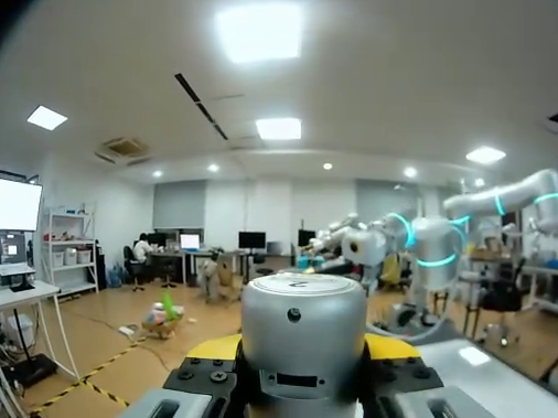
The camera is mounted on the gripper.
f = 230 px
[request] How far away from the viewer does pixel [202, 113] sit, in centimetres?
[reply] 270.3 cm
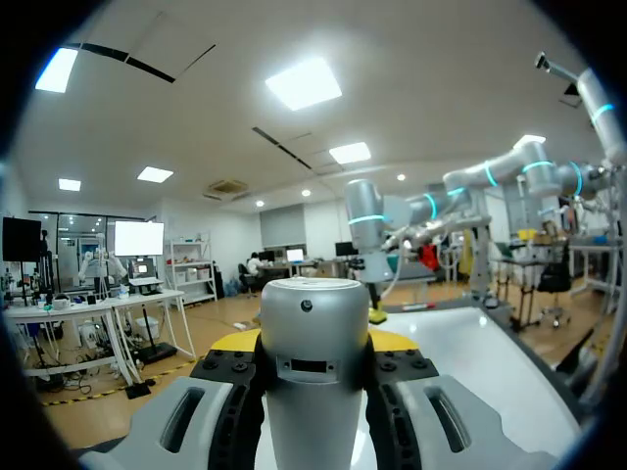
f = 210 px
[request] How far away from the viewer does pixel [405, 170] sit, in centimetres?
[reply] 393.9 cm
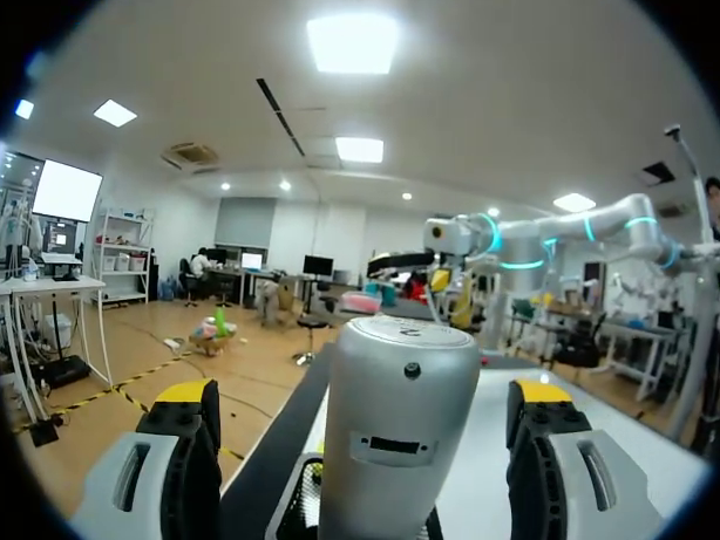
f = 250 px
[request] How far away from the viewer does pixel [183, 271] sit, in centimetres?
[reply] 423.1 cm
